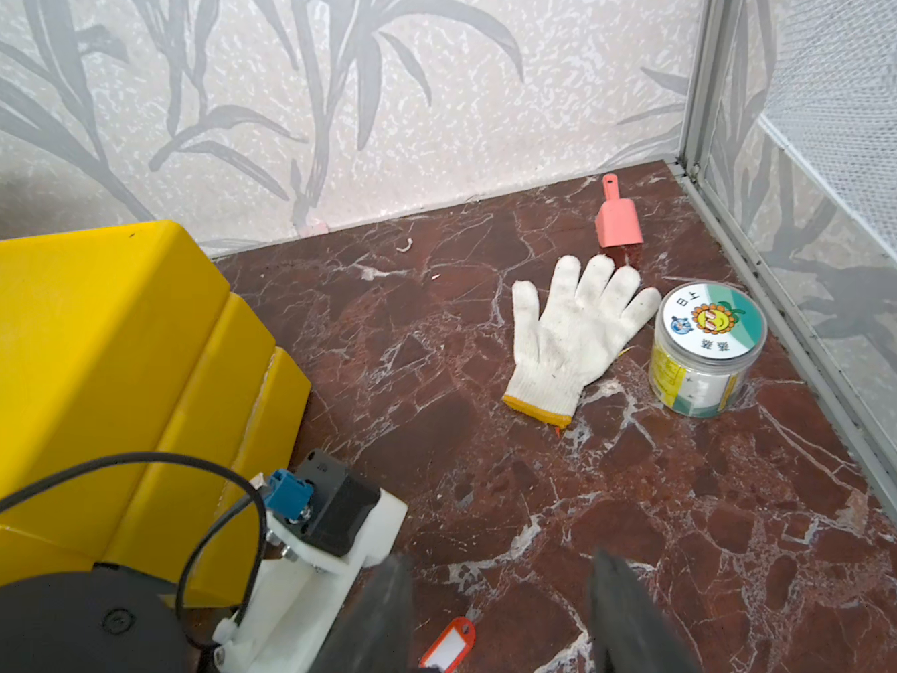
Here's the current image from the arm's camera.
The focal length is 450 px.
Relative to the hand, does the white glove fall on the left or right? Use a full sentence.

Measured against the claw, the white glove lies right.

How far must the jaws travel forward to reach the level of the white glove? [centimeters] Use a full sentence.

The forward offset of the white glove from the gripper's fingertips along the approach axis is 36.3cm.

how far in front of the tool tip is the sunflower-lidded jar, along the approach
[centimeters] Use a full sentence.

Depth-wise, along the approach, the sunflower-lidded jar lies in front of the fingers by 25.1cm.

Do I correct left or right to get aligned with the sunflower-lidded jar? Use a full sentence.

Compared with the jaws, the sunflower-lidded jar is off to the right.

